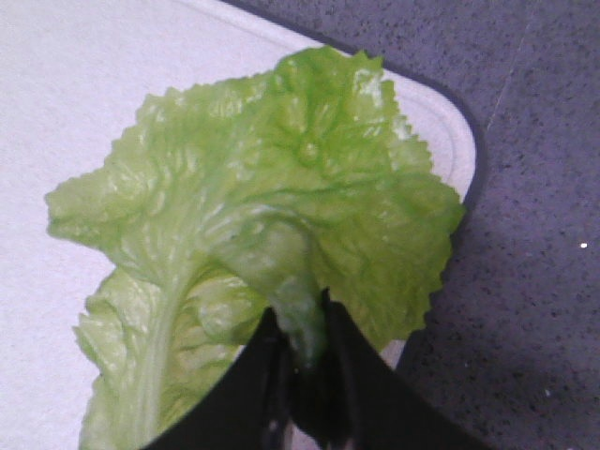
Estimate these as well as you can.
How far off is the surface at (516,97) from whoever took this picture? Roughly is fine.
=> 24 cm
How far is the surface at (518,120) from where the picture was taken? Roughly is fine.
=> 24 cm
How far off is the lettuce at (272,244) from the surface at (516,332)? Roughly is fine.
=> 15 cm
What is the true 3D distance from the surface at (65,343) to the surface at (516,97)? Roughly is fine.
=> 25 cm
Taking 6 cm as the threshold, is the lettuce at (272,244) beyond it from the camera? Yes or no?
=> yes
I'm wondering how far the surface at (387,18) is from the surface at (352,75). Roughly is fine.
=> 13 cm
